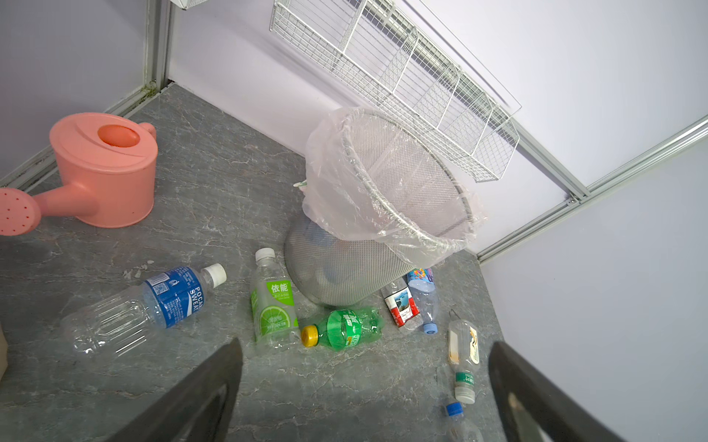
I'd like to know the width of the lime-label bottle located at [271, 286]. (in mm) 64 millimetres.
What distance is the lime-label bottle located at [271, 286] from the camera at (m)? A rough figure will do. 0.40 metres.
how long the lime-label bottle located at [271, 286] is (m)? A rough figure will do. 0.16 metres.
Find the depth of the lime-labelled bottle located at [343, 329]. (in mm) 424 millimetres.
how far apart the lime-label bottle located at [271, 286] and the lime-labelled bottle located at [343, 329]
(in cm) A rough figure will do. 14 centimetres.
